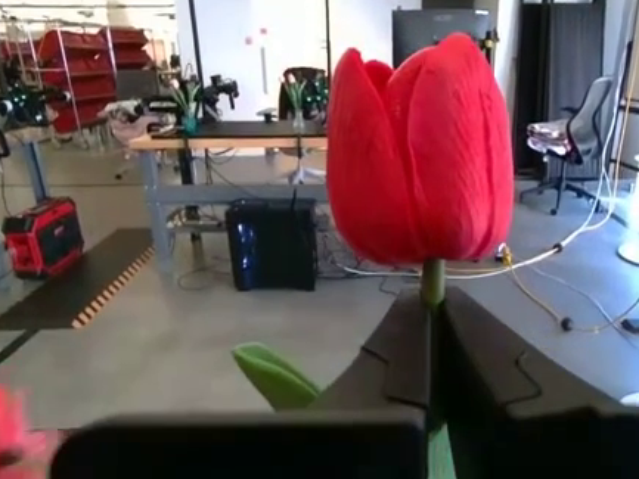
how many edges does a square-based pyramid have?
8 edges

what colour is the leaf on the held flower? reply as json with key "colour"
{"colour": "green"}

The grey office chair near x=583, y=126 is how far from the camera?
3.6 meters

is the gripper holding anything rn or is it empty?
It's holding a flower by its stem.

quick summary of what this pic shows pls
A gripper holds an artificial-looking red tulip in a workshop-like room with a workbench, an office chair, and cables on the floor.

